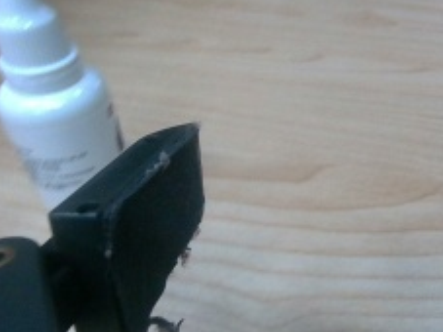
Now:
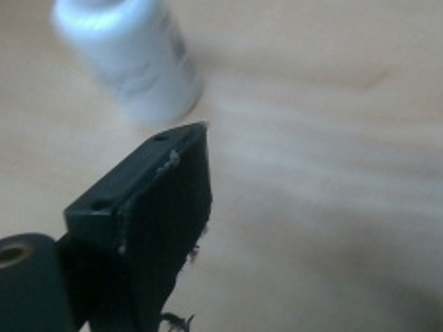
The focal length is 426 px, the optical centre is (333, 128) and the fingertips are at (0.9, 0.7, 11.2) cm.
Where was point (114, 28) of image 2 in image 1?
[55, 112]
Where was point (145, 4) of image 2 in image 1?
[90, 93]
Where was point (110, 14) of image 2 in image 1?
[53, 99]
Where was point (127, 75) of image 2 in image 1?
[61, 165]
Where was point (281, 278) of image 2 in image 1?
out of view
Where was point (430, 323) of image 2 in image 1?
out of view
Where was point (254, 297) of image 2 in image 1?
out of view
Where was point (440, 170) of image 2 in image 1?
[381, 247]
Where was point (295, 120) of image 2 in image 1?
[234, 212]
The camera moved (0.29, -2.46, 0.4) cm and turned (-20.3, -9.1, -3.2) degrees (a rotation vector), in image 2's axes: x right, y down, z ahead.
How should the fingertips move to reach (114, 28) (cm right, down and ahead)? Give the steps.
In image 1: (55, 112)
Lens distortion: small
With the camera's turn undone = (55, 112) rotated by (20.3, 9.1, 3.2) degrees = (131, -54)
Shift in y = -54 - 28 = -82 px
Pixels from centre = -54 - 128 = -182 px
Depth = (focal length · move down - pixels from centre · move ahead) / shift = (426 · (-2.46) - (-182) · 0.4) / (-82) = (-1047.96 - (-72.8)) / (-82) = -975.16 / (-82) = 11.9 cm
Right of the camera = (x - centre x) · depth / focal length = (114 - 333) · 11.9 / 426 = -6.1 cm
Down from the camera = (y - centre y) · depth / focal length = (28 - 128) · 11.9 / 426 = -2.8 cm
From the fingertips = (right, down, depth) - fingertips = (-6.1, -2.8, 11.9) - (0.9, 0.7, 11.2) = (-7.0, -3.5, 0.7) cm
Between the fingers? no
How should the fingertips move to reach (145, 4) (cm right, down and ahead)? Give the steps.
In image 1: (90, 93)
Lens distortion: small
With the camera's turn undone = (90, 93) rotated by (20.3, 9.1, 3.2) degrees = (161, -74)
Shift in y = -74 - 4 = -78 px
Pixels from centre = -74 - 128 = -202 px
Depth = (focal length · move down - pixels from centre · move ahead) / shift = (426 · (-2.46) - (-202) · 0.4) / (-78) = (-1047.96 - (-80.8)) / (-78) = -967.16 / (-78) = 12.4 cm
Right of the camera = (x - centre x) · depth / focal length = (145 - 333) · 12.4 / 426 = -5.5 cm
Down from the camera = (y - centre y) · depth / focal length = (4 - 128) · 12.4 / 426 = -3.6 cm
From the fingertips = (right, down, depth) - fingertips = (-5.5, -3.6, 12.4) - (0.9, 0.7, 11.2) = (-6.4, -4.3, 1.2) cm
Between the fingers? no
